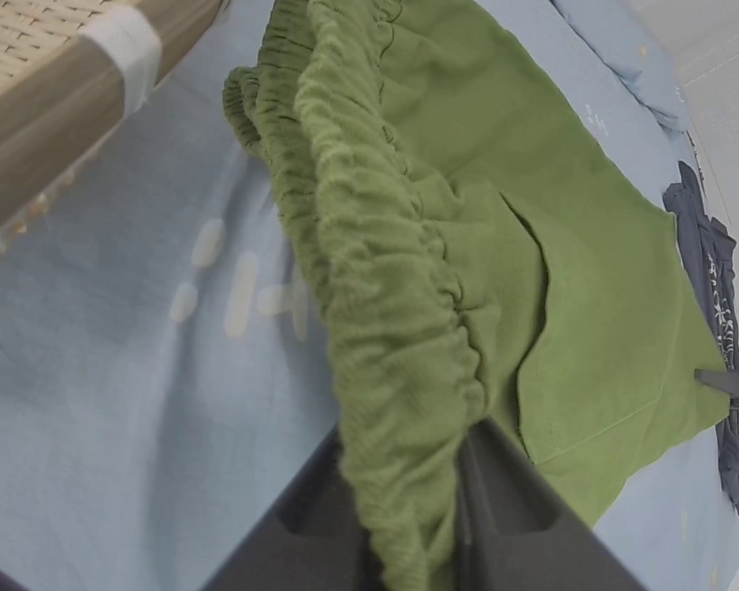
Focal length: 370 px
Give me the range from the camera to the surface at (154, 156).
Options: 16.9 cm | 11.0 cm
11.0 cm
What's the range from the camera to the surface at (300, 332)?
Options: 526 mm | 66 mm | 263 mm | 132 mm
132 mm
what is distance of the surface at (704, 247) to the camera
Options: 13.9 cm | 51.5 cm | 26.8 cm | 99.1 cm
51.5 cm
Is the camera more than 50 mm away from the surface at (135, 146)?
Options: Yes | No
Yes
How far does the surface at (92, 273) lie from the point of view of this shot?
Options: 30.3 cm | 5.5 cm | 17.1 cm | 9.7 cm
9.7 cm
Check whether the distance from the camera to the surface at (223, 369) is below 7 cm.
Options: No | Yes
No
